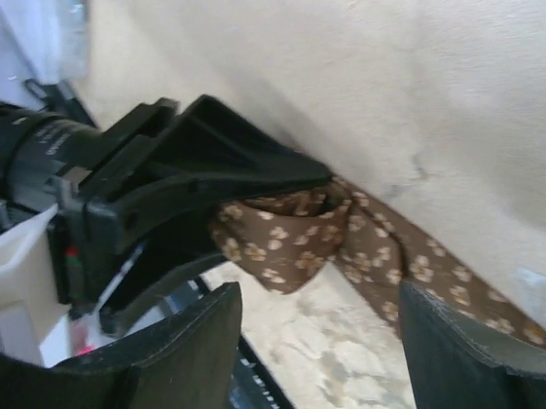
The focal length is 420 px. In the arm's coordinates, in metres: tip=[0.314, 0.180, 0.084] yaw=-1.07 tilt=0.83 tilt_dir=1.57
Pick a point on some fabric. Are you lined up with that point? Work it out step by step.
Fabric: at (283, 234)
Going straight down, the gripper lands at: (432, 213)
Offset right in the image: about -0.049 m
Offset up in the image: about -0.010 m
Image right, in the arm's axes = (cos(yaw), sin(yaw)) = (cos(-1.07), sin(-1.07)) = (0.480, -0.877)
Image up, in the arm's axes = (-sin(yaw), cos(yaw)) = (0.877, 0.480)
Move = offset right * image right + offset up * image up = -0.049 * (0.480, -0.877) + (-0.010) * (0.877, 0.480) = (-0.032, 0.038) m
Goal = tip + move = (0.314, 0.180) + (-0.032, 0.038) = (0.282, 0.218) m
Length of the move = sqrt((-0.032)^2 + 0.038^2) = 0.050 m
Lined up (within 0.02 m)? 0.050 >= 0.02, so no
